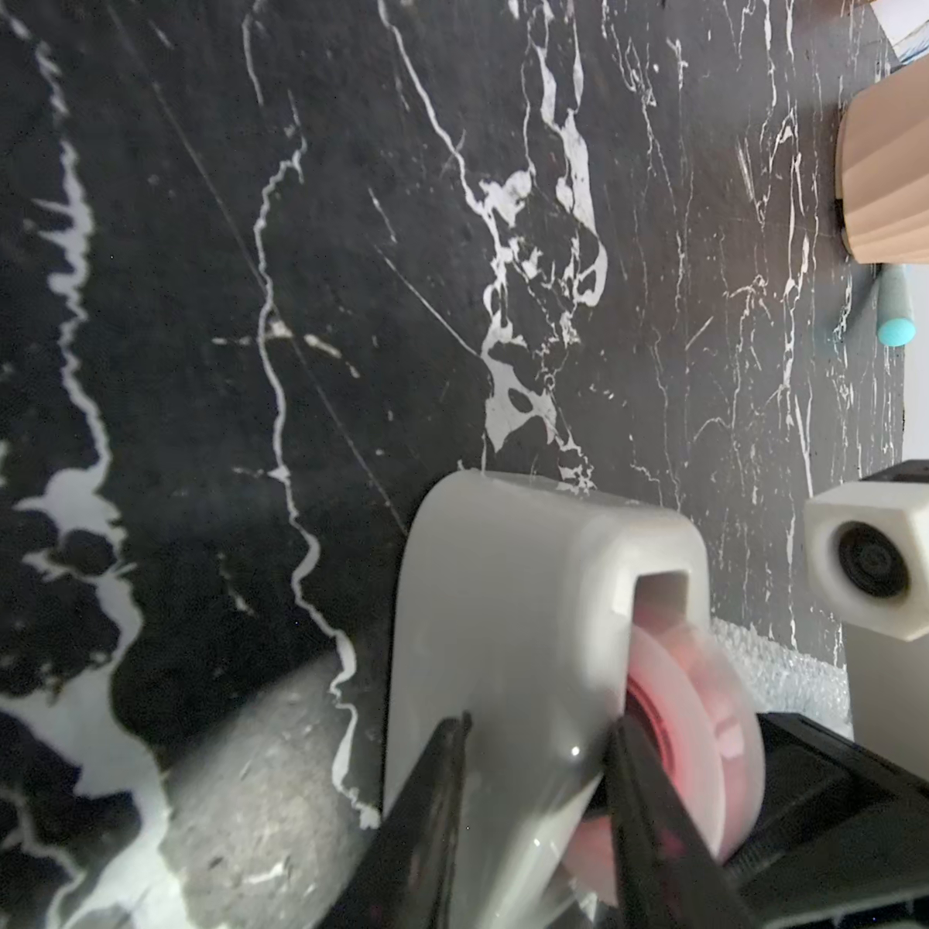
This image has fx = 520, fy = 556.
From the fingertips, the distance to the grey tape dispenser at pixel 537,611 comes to 0.026 m.
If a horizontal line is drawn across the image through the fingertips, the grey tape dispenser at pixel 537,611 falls above it.
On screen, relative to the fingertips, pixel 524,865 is lower.
